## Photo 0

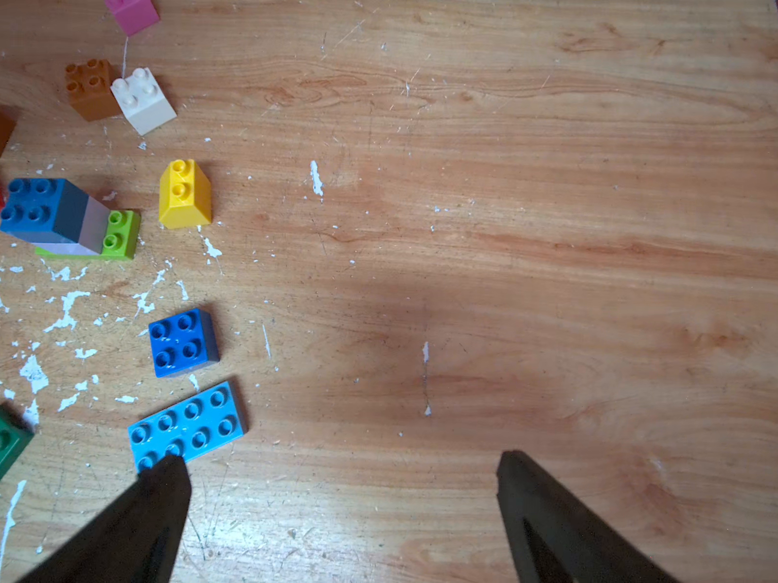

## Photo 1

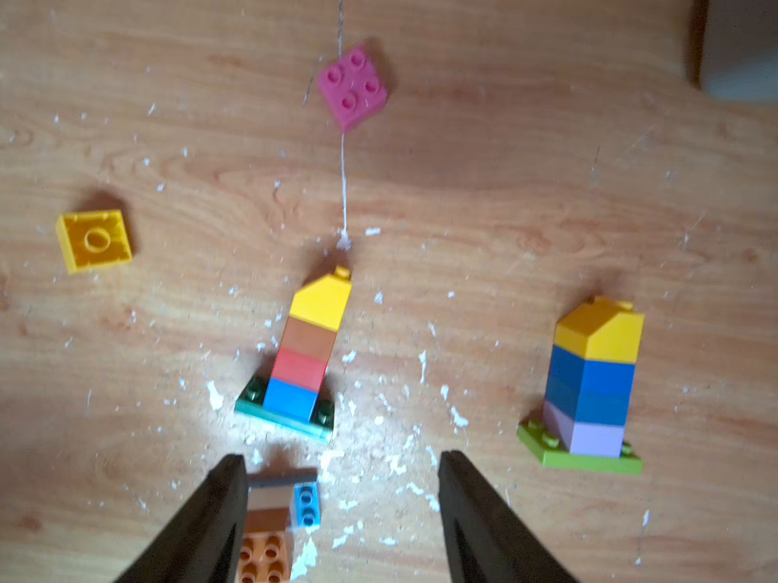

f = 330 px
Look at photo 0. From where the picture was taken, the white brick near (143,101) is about 24.2 cm away.
